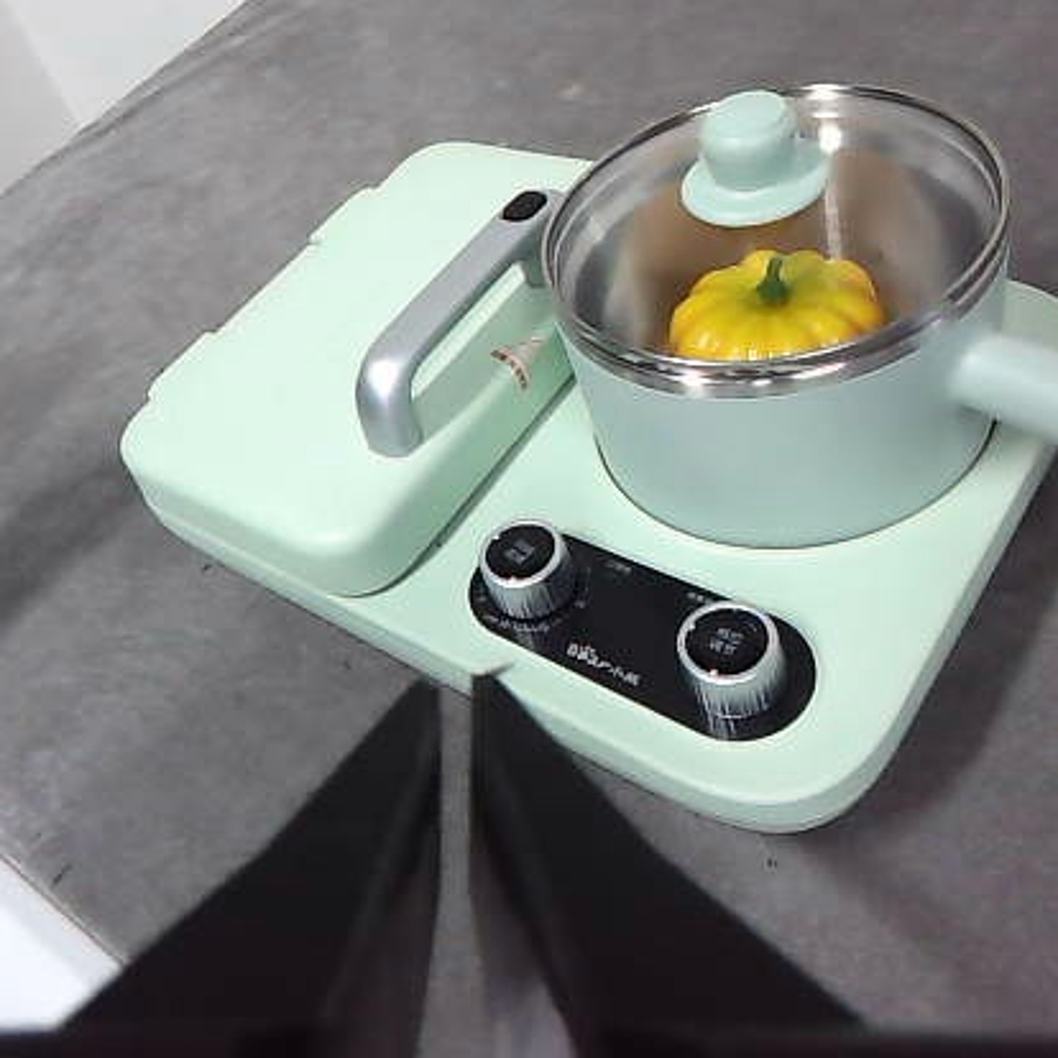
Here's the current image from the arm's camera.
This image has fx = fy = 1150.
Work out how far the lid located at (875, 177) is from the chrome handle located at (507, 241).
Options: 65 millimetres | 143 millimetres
143 millimetres

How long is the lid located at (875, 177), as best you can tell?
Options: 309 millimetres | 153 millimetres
153 millimetres

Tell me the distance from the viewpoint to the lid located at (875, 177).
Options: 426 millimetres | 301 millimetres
426 millimetres

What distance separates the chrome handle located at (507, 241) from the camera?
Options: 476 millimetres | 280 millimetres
476 millimetres

